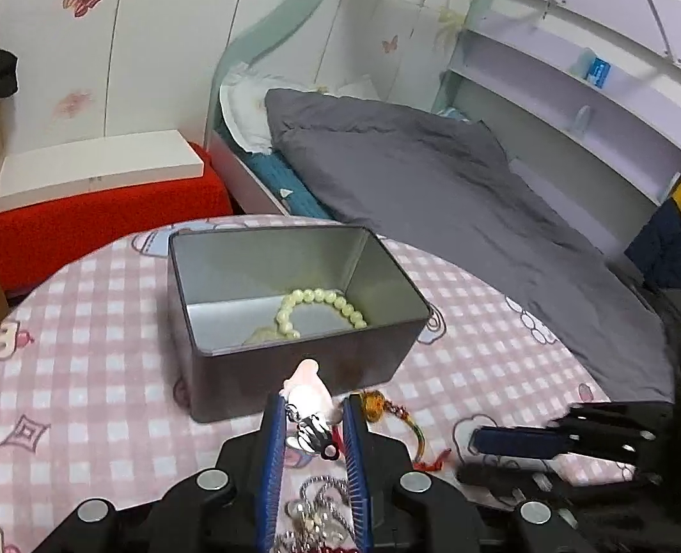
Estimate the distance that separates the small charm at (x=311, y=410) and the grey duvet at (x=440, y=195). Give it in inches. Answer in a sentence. Measured in 3D, the distance from the small charm at (x=311, y=410) to the grey duvet at (x=440, y=195) is 40.3 inches.
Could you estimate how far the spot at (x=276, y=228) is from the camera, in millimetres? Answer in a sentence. From the lens, the spot at (x=276, y=228) is about 253 millimetres away.
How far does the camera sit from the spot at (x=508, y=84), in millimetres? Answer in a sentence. The spot at (x=508, y=84) has a depth from the camera of 1534 millimetres.
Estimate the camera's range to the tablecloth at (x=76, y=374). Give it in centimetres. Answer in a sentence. The range from the camera to the tablecloth at (x=76, y=374) is 19.4 centimetres.
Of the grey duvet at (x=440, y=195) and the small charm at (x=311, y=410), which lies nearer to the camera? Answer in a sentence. Of the small charm at (x=311, y=410) and the grey duvet at (x=440, y=195), the one nearer the lens is the small charm.
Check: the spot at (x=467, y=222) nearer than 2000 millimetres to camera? Yes.
